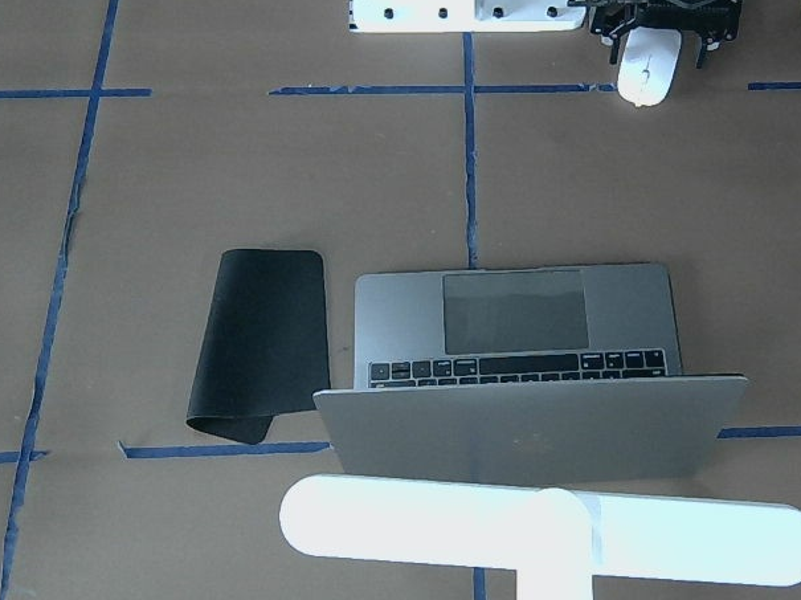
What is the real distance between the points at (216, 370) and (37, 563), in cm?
21.6
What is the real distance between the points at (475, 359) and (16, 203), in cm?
49.5
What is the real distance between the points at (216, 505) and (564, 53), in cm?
60.0
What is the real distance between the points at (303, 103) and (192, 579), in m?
0.50
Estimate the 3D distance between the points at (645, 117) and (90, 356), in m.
0.61
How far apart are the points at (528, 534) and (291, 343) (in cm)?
47.0
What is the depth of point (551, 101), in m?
1.00
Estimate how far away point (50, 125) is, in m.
0.96
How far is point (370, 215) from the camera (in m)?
0.93
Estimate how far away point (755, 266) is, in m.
0.92
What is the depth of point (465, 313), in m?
0.88
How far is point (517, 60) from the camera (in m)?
1.01
